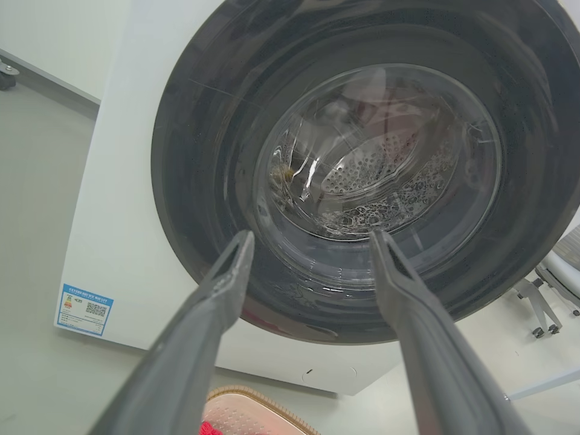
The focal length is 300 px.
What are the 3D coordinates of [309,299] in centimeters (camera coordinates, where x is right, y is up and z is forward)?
(2.9, -12.2, 43.1)

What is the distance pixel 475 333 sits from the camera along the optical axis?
131.6cm

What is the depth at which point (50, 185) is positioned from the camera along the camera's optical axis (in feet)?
2.14

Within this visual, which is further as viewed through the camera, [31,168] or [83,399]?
[31,168]

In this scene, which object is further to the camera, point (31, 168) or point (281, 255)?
point (31, 168)

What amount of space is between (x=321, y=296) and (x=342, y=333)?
0.241ft

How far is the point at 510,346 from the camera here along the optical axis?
1399 millimetres

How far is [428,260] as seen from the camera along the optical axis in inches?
16.34

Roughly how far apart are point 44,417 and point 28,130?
645mm

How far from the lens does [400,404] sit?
80.5cm

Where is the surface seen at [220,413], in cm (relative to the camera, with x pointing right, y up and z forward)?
(-10.7, -30.2, 44.1)

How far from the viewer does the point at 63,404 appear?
41.3 centimetres

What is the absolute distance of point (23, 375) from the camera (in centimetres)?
41.1

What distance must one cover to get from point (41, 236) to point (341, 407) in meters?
0.74

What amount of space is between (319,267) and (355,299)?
7.5cm

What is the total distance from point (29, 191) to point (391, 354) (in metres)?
0.80

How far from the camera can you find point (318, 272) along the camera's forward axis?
0.43 meters

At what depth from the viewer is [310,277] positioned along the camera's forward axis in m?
0.43

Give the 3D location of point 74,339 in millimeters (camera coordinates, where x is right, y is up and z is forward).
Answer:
(-351, -199, 482)

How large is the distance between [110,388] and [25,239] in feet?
1.03

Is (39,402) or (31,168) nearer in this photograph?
(39,402)
